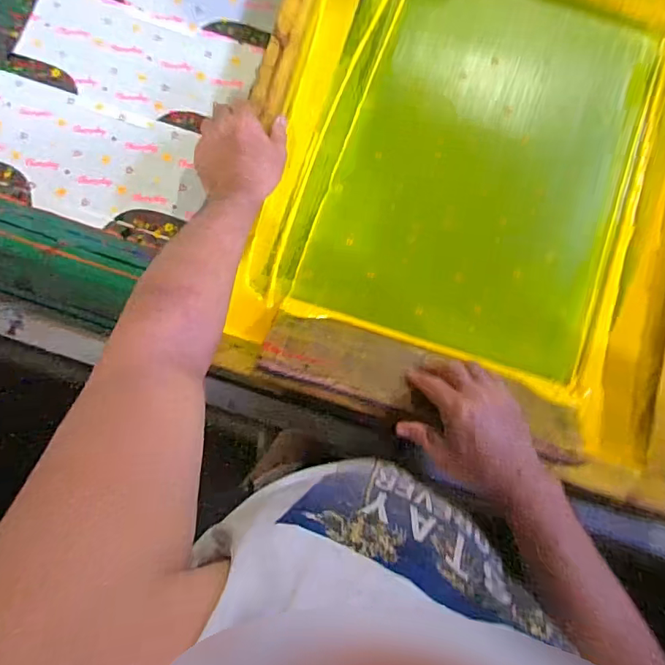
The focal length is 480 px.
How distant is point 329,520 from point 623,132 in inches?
25.86

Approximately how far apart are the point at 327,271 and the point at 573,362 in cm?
34.9

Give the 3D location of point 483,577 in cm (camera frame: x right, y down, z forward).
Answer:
(12.7, 20.3, 41.5)

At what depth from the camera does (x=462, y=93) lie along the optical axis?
0.668m

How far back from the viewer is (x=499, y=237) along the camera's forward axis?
25.09 inches

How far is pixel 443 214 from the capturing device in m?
0.640

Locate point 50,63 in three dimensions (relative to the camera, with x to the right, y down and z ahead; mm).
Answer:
(-389, -373, 654)

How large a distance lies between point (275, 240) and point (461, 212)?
25.5 centimetres

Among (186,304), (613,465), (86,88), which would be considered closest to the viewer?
(186,304)

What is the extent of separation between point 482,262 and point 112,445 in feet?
1.610

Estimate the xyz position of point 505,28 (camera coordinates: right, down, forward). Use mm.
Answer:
(259, -456, 672)

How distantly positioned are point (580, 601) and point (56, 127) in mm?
808

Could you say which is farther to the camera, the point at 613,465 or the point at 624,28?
the point at 624,28

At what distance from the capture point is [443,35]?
0.681m

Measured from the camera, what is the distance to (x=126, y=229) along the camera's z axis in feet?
2.103

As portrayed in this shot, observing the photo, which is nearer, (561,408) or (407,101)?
(561,408)

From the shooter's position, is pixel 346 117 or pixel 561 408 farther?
pixel 346 117

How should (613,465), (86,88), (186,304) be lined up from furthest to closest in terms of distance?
(86,88), (613,465), (186,304)

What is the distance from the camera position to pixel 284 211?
2.098 feet

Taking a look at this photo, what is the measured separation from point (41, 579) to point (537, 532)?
1.277ft

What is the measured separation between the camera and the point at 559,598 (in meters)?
0.432

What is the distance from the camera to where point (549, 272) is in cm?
63.9

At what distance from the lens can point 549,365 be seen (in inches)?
24.88
